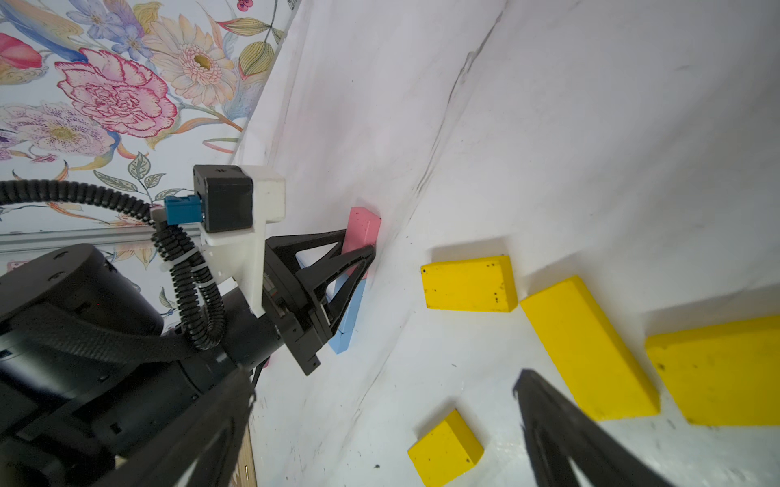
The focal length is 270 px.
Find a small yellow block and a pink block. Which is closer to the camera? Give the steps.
Small yellow block: pixel (472, 285), depth ≈ 17.6 cm
Pink block: pixel (364, 222), depth ≈ 24.7 cm
Comparison: 17.6 < 24.7
Answer: small yellow block
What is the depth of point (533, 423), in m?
0.087
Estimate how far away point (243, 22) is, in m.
0.375
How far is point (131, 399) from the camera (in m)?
0.156
